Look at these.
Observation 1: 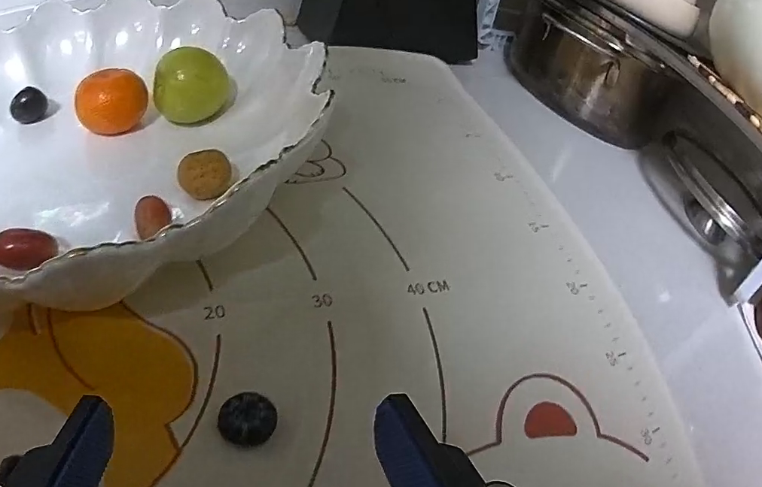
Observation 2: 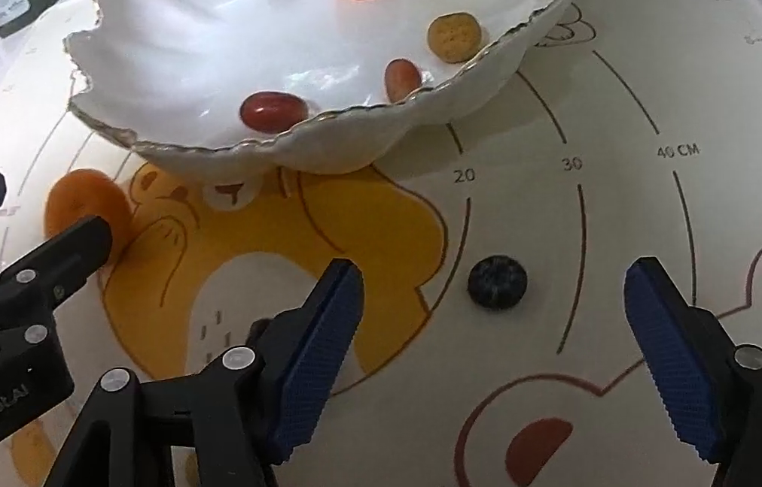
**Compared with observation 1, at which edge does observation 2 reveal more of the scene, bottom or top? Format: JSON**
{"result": "bottom"}

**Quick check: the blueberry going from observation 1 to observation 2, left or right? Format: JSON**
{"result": "right"}

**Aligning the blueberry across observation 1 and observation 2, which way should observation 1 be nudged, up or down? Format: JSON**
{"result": "up"}

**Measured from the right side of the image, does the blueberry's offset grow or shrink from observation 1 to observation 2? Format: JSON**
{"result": "shrink"}

